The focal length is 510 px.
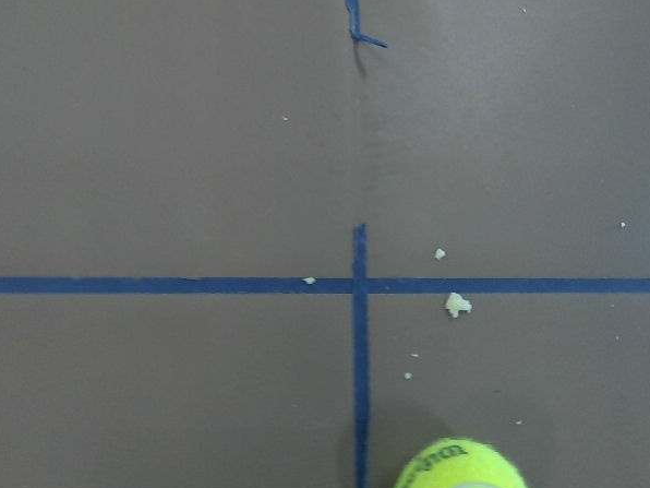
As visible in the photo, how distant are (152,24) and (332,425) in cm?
28.5

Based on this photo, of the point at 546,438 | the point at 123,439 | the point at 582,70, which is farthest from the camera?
the point at 582,70

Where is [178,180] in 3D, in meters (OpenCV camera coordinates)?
(-0.092, -0.040, 0.319)

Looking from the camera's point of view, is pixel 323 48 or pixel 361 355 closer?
pixel 361 355

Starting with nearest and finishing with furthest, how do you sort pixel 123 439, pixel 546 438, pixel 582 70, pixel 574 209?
1. pixel 123 439
2. pixel 546 438
3. pixel 574 209
4. pixel 582 70

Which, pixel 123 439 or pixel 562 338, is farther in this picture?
pixel 562 338

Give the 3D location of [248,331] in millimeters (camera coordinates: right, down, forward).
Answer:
(-46, 52, 303)

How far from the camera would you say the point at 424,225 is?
0.334 m

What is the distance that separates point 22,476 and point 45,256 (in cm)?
12.1

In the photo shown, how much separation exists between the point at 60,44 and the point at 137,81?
0.056 m

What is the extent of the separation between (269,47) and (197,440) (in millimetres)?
256

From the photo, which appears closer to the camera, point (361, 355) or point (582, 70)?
point (361, 355)

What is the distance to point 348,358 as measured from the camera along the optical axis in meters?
0.307

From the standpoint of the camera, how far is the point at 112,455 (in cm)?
27.8

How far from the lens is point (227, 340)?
0.985ft

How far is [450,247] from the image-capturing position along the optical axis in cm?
33.2

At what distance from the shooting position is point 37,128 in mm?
316

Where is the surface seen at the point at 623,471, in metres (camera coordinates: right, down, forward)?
(0.185, 0.141, 0.312)

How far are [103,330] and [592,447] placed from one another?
305 mm

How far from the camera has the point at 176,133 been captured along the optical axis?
32.6 centimetres

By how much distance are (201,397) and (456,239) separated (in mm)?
187

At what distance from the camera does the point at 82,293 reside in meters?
0.297

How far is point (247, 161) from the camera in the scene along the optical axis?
32.8cm
